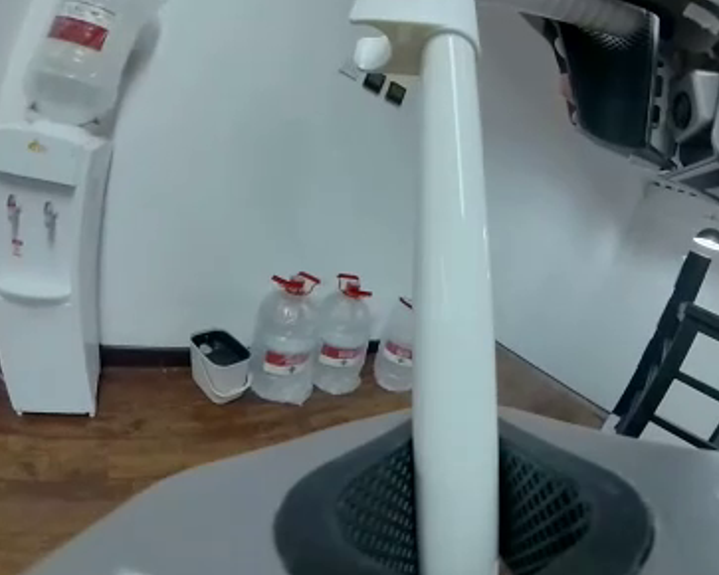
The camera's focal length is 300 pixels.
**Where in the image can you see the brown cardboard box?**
no brown cardboard box visible

**Next, the distance between the spot at (678, 193) and the small bin near (220, 367). Don't use digits.**
six hundred eighty-nine centimetres

